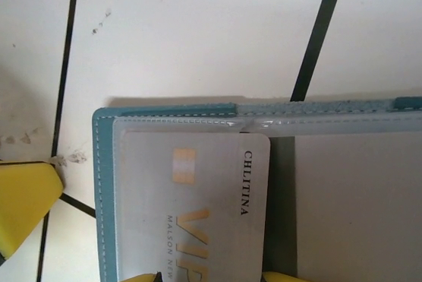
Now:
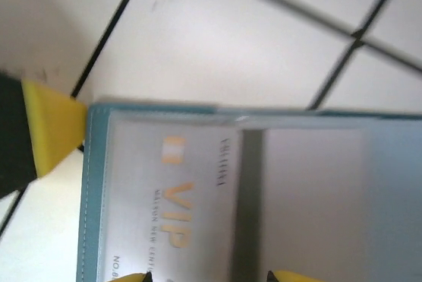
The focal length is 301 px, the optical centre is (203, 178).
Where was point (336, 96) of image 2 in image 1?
[326, 68]
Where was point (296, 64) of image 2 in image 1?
[261, 43]
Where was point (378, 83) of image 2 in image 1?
[385, 31]
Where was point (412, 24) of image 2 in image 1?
out of view
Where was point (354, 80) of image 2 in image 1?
[346, 38]
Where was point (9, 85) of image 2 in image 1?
moved
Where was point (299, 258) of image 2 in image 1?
out of view
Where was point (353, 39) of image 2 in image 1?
out of view
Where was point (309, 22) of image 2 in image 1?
out of view
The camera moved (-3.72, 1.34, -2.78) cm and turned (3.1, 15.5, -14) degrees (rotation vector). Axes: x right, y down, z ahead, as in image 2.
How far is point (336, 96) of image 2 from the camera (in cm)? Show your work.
Match in image 1: (326, 68)
Lens distortion: small
Corrected for the turn = (326, 68) rotated by (-3.1, -15.5, 14) degrees = (257, 114)
Shift in x = 257 - 336 = -79 px
Pixels from centre = 257 - 203 = 54 px
Depth = (focal length * move right - pixels from centre * move ahead) / shift = (301 * (-3.72) - 54 * (-2.78)) / (-79) = (-1119.72 - (-150.12)) / (-79) = -969.6 / (-79) = 12.3 cm
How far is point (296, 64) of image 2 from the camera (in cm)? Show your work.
Match in image 1: (261, 43)
Lens distortion: small
Corrected for the turn = (261, 43) rotated by (-3.1, -15.5, 14) degrees = (207, 73)
Shift in x = 207 - 296 = -89 px
Pixels from centre = 207 - 203 = 4 px
Depth = (focal length * move right - pixels from centre * move ahead) / shift = (301 * (-3.72) - 4 * (-2.78)) / (-89) = (-1119.72 - (-11.12)) / (-89) = -1108.6 / (-89) = 12.5 cm
